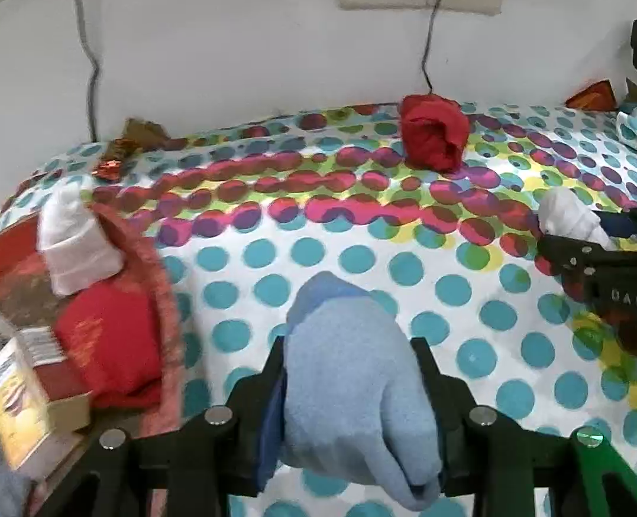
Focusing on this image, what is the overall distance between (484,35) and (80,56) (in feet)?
1.383

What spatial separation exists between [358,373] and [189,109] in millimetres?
355

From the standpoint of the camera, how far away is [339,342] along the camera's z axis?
0.316 ft

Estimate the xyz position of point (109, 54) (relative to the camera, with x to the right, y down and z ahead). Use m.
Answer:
(-0.218, -0.203, 0.283)

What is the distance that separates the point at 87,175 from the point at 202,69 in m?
0.158

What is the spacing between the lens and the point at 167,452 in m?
0.072

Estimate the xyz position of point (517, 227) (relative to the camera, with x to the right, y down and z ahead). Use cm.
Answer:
(15.0, -2.3, 24.4)

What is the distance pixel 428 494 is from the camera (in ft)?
0.227

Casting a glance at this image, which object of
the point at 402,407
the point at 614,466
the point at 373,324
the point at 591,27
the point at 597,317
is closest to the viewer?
the point at 614,466

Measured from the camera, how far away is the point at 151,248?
0.705 ft

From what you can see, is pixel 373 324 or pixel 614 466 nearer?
pixel 614 466

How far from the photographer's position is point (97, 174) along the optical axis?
12.37 inches

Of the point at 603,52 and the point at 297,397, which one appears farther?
the point at 603,52

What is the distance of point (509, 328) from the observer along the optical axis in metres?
0.195

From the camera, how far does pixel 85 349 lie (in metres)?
0.165

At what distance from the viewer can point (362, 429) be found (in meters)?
0.076

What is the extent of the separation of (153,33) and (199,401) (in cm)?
32.3

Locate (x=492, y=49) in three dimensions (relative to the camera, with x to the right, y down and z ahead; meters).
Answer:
(0.181, -0.222, 0.306)

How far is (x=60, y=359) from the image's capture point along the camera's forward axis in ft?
0.528

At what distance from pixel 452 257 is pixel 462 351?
70 millimetres

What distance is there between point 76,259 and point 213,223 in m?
0.111

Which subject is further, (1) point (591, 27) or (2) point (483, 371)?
(1) point (591, 27)

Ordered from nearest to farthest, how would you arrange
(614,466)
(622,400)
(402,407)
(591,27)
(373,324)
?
(614,466) → (402,407) → (373,324) → (622,400) → (591,27)
